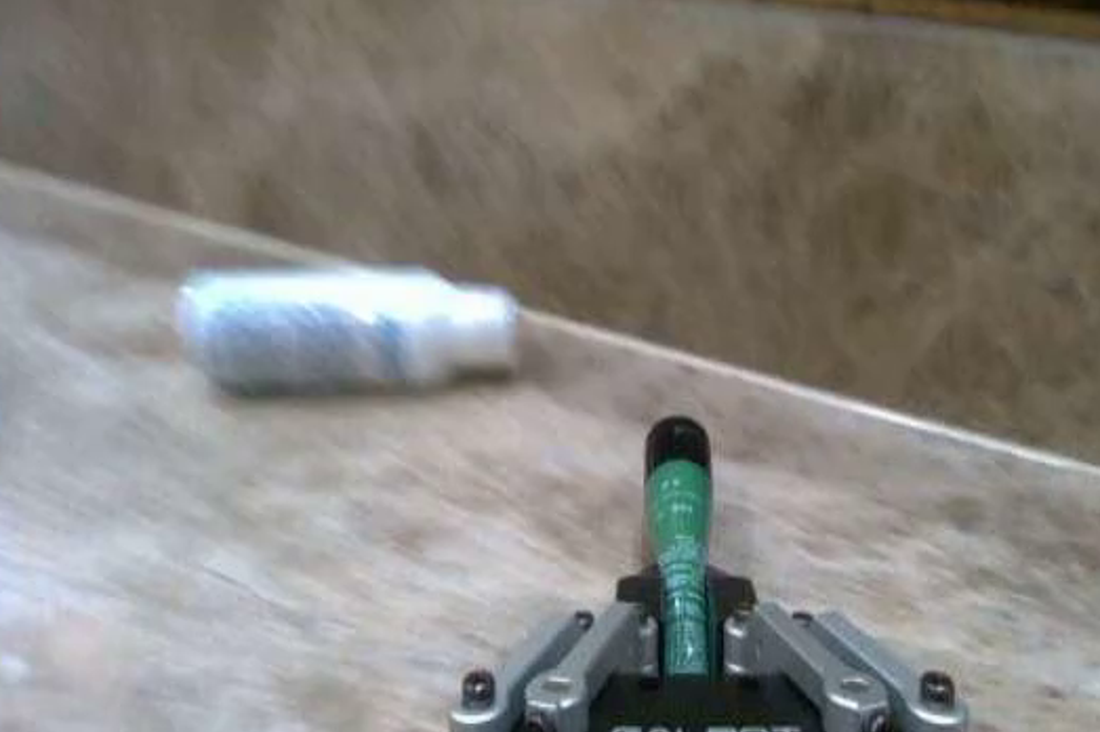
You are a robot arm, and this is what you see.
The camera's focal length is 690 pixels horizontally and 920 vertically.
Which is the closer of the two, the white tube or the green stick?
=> The green stick.
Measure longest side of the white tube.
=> 14.5 cm.
